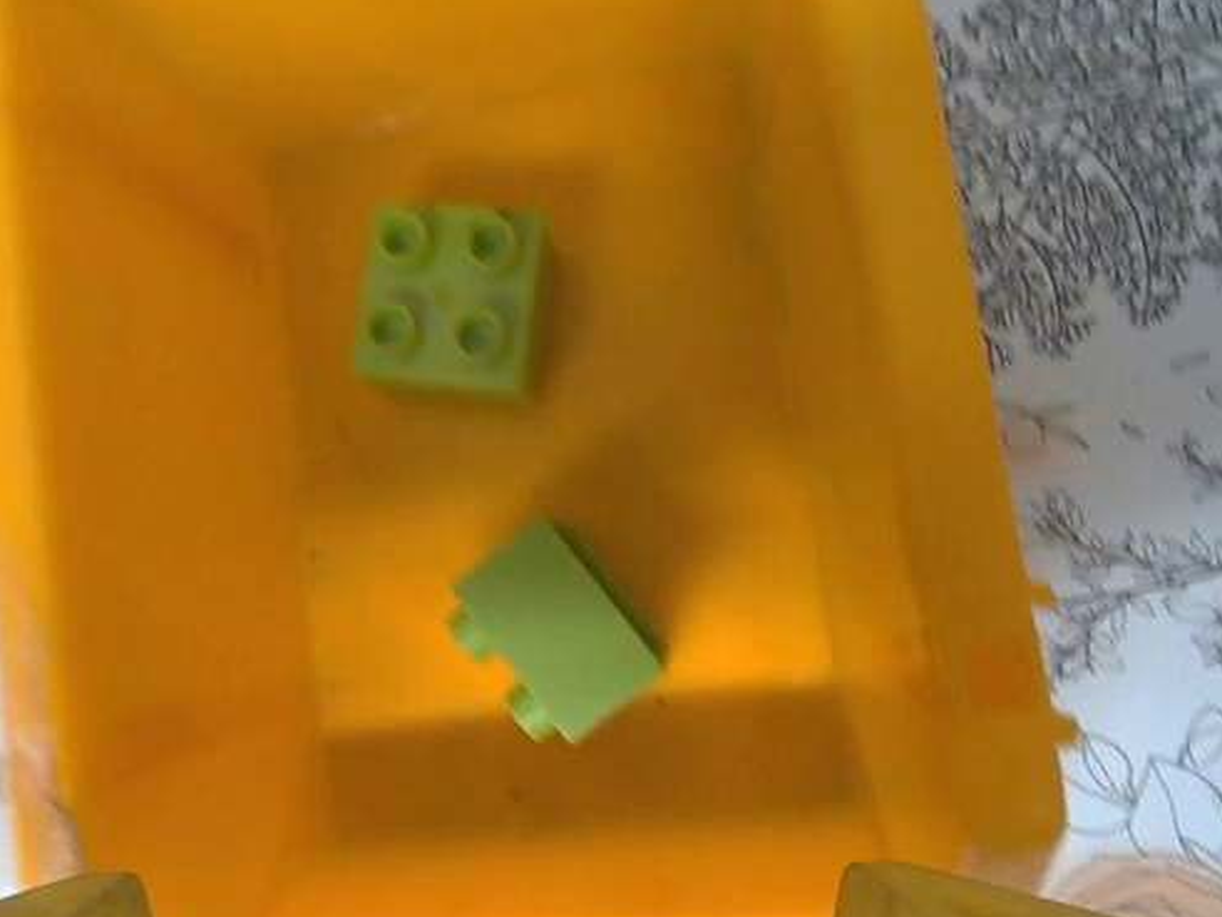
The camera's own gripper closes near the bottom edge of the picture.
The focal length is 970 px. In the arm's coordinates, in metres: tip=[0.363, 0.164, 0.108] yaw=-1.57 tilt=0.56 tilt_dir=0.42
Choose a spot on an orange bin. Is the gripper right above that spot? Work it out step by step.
Orange bin: pixel (127, 570)
Where the gripper would land: (609, 767)
Offset right in the picture ≈ -0.062 m
Offset up in the picture ≈ 0.036 m
Picture right, in the arm's axes = (cos(yaw), sin(yaw)) = (cos(-1.57), sin(-1.57)) = (0.001, -1.000)
Picture up, in the arm's axes = (-sin(yaw), cos(yaw)) = (1.000, 0.001)
Move = offset right × picture right + offset up × picture up = -0.062 × (0.001, -1.000) + 0.036 × (1.000, 0.001) = (0.036, 0.062) m
Goal = tip + move = (0.363, 0.164) + (0.036, 0.062) = (0.399, 0.226) m
Length of the move = √(0.036² + 0.062²) = 0.072 m
Lined up (within 0.02 m)? 0.072 ≥ 0.02, so no
